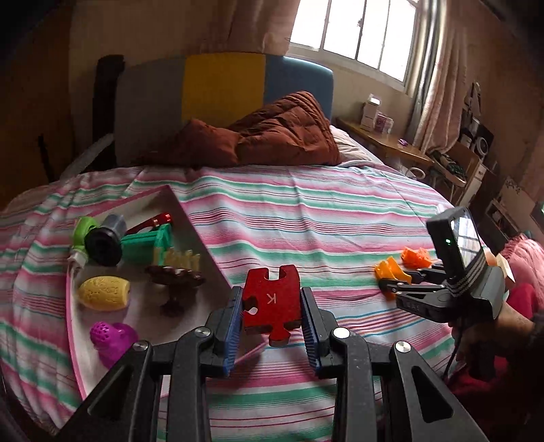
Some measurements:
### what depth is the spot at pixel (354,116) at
121.8 cm.

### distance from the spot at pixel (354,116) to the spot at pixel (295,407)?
159.2 cm.

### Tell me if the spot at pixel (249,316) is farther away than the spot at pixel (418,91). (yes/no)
No.

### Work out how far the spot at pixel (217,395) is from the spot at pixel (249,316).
11.4 cm.

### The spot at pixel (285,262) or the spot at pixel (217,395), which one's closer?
The spot at pixel (217,395).

